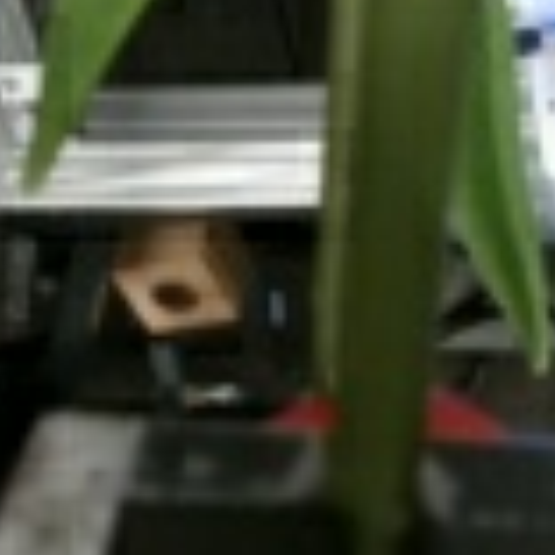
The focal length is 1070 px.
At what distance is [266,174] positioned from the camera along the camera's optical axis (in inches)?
25.00

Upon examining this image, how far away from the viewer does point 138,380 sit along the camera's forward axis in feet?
6.81

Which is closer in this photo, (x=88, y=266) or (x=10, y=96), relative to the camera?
(x=10, y=96)

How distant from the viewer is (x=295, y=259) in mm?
1607

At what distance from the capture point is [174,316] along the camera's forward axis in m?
1.47

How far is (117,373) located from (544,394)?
2.692 feet

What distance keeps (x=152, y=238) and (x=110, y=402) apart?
2.391 feet

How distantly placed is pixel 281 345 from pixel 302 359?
0.06 m

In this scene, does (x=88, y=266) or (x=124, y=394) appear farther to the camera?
(x=124, y=394)

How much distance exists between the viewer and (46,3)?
2.392ft

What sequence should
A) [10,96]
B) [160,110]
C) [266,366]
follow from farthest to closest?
[266,366] > [160,110] > [10,96]

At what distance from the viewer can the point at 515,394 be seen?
205.5 cm

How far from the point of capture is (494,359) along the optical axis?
2.03m

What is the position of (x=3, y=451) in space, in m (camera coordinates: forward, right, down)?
(1.091, -0.277, 0.177)

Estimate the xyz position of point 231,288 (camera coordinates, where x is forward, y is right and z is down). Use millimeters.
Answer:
(1479, -63, 15)

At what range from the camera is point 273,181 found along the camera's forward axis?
0.64 metres

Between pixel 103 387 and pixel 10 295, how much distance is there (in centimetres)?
27.1

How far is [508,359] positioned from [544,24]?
63.54 inches

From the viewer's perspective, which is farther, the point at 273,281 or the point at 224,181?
the point at 273,281

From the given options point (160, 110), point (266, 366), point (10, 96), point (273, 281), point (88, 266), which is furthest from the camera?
point (266, 366)

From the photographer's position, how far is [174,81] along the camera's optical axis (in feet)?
5.20

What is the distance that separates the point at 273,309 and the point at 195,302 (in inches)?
8.24

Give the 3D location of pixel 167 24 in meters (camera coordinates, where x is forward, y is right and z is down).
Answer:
(1.519, -0.150, -0.344)
